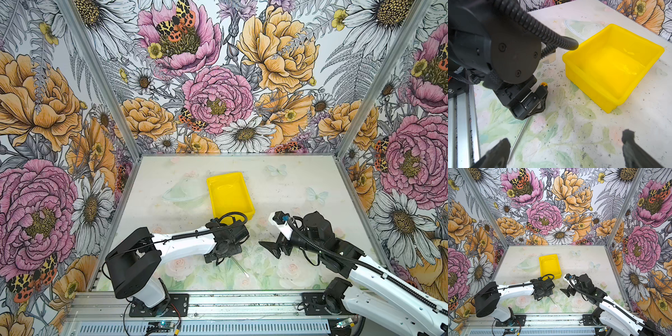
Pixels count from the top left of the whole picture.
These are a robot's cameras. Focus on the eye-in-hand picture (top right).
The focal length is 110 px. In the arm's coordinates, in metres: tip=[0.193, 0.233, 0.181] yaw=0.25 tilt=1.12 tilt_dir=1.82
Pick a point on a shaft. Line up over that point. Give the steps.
Shaft: at (521, 133)
Spot straight below the gripper: (565, 160)
Offset right in the image ≈ -0.100 m
Offset up in the image ≈ 0.047 m
Image right, in the arm's axes = (cos(yaw), sin(yaw)) = (cos(0.25), sin(0.25)) = (0.969, 0.247)
Image up, in the arm's axes = (-sin(yaw), cos(yaw)) = (-0.247, 0.969)
Move = offset right · image right + offset up · image up = -0.100 · (0.969, 0.247) + 0.047 · (-0.247, 0.969) = (-0.109, 0.021) m
New position = tip + move = (0.193, 0.233) + (-0.109, 0.021) = (0.084, 0.254) m
Distance to move = √((-0.109)² + 0.021²) = 0.111 m
Lined up before moving (within 0.02 m)? 0.111 ≥ 0.02, so no
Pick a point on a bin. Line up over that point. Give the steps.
Bin: at (612, 65)
Spot straight below the gripper: (565, 160)
Offset right in the image ≈ 0.159 m
Offset up in the image ≈ 0.244 m
Image right, in the arm's axes = (cos(yaw), sin(yaw)) = (cos(0.25), sin(0.25)) = (0.969, 0.247)
Image up, in the arm's axes = (-sin(yaw), cos(yaw)) = (-0.247, 0.969)
Move = offset right · image right + offset up · image up = 0.159 · (0.969, 0.247) + 0.244 · (-0.247, 0.969) = (0.094, 0.276) m
New position = tip + move = (0.193, 0.233) + (0.094, 0.276) = (0.287, 0.509) m
Distance to move = √(0.094² + 0.276²) = 0.292 m
Lined up before moving (within 0.02 m)? 0.292 ≥ 0.02, so no
